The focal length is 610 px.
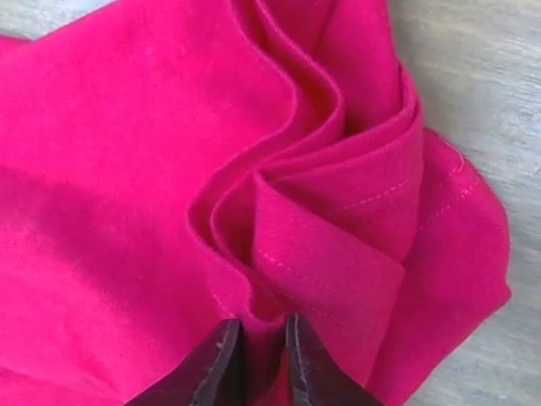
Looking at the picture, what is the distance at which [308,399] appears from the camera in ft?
0.296

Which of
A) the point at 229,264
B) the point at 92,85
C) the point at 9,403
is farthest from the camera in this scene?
the point at 9,403

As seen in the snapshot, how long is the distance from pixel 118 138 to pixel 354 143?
0.257 feet

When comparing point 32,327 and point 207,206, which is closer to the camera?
point 207,206

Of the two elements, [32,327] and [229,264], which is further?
[32,327]

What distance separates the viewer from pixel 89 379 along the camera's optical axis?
0.679ft

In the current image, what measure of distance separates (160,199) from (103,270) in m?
0.030

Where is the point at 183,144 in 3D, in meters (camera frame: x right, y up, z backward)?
(-0.028, 0.018, -0.196)

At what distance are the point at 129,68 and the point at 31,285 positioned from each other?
0.082 m

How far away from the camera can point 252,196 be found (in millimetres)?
178

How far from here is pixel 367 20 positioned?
0.173 meters

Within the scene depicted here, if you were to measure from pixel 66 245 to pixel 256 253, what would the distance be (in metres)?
0.073

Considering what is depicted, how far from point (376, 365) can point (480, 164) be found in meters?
0.070

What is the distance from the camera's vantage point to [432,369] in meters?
0.189

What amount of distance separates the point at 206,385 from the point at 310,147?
9.3 cm

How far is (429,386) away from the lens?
7.73 inches

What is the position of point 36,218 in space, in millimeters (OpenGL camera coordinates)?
(-78, -5, -202)

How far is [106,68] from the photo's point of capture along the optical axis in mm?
192

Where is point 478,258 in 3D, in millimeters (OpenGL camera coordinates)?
(63, -17, -180)

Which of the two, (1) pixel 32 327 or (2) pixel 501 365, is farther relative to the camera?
(1) pixel 32 327

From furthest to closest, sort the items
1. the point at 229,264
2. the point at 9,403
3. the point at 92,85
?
the point at 9,403 > the point at 92,85 > the point at 229,264

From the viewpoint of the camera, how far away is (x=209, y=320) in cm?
20.0

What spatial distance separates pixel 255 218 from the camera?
0.550 feet
